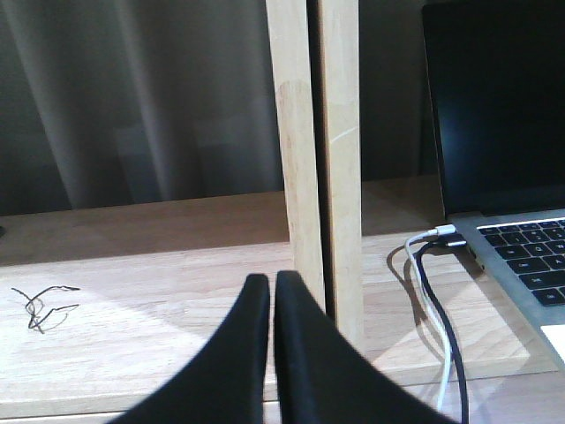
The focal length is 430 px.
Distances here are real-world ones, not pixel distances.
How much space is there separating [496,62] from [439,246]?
0.196 meters

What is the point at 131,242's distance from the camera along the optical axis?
0.493 meters

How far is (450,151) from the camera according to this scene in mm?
445

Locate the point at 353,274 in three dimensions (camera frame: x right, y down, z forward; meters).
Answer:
(0.050, 0.049, 0.268)

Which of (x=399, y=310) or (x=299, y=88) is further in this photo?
(x=399, y=310)

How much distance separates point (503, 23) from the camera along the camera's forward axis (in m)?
0.443

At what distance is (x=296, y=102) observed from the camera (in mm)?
217

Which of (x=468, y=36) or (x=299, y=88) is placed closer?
(x=299, y=88)

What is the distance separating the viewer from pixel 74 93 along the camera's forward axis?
59.3 centimetres

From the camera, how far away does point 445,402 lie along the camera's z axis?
30.3 centimetres

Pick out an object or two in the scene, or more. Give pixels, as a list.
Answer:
- small black wire scrap [39, 301]

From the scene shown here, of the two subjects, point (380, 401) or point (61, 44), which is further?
point (61, 44)

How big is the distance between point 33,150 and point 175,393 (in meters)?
0.659

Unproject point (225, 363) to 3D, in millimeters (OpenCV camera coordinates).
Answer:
(-8, 29, 75)

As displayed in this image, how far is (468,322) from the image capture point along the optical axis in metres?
0.331

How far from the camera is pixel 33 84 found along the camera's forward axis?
582 mm

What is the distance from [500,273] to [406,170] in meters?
0.286

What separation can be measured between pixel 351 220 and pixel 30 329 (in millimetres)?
296
